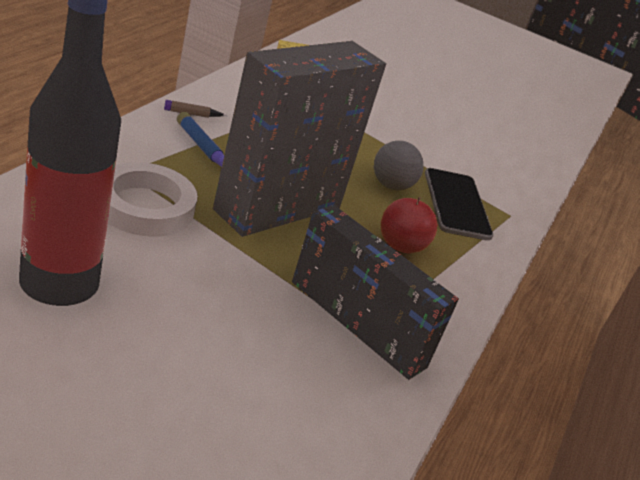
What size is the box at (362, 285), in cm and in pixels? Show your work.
True size ~ 17.5 cm
Opposite edges: (304, 242), (438, 343)
Size in pixels = sqrt((438 - 304)**2 + (343 - 242)**2) = 168 px
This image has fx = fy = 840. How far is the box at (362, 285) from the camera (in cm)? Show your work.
Distance = focal length * true size / size in pixels = 840 * 17.5 / 168 = 87.5 cm
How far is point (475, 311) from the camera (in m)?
0.958
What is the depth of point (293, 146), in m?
0.922
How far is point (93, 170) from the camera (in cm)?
71.8
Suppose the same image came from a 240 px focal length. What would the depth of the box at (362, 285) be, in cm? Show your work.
Distance = focal length * true size / size in pixels = 240 * 17.5 / 168 = 25.0 cm
